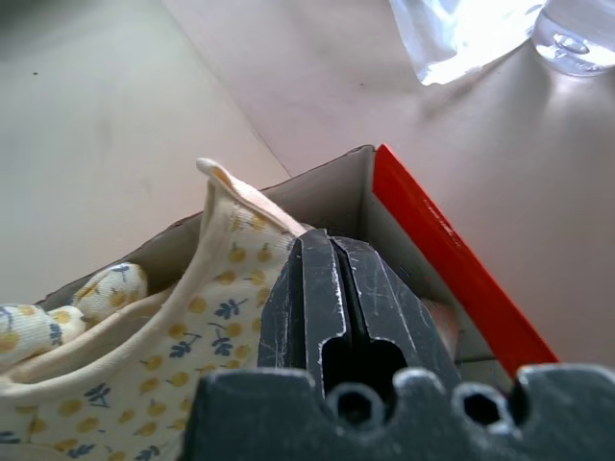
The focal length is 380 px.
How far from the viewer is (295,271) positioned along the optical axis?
7.5cm

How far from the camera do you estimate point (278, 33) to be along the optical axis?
263 millimetres

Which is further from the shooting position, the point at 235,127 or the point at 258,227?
the point at 235,127

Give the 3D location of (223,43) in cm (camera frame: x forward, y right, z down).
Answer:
(25.9, -5.4, -12.9)

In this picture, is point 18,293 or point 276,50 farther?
point 276,50

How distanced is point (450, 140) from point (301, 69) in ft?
0.348

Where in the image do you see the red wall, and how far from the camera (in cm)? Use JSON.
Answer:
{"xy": [453, 269], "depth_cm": 11.8}

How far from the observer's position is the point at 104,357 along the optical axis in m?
0.120

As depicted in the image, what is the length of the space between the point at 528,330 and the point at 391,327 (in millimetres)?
61

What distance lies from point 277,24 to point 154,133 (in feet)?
0.393

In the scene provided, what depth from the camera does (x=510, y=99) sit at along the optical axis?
23.1 cm

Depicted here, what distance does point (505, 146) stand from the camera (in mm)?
217

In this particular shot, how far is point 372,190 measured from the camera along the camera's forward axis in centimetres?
14.1

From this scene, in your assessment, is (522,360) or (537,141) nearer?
(522,360)

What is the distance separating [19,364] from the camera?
0.113 meters

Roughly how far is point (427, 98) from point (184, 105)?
0.151 metres

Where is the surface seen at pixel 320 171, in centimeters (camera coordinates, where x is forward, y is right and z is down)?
(14.1, 0.7, -2.2)

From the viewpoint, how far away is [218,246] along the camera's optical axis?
0.119 meters
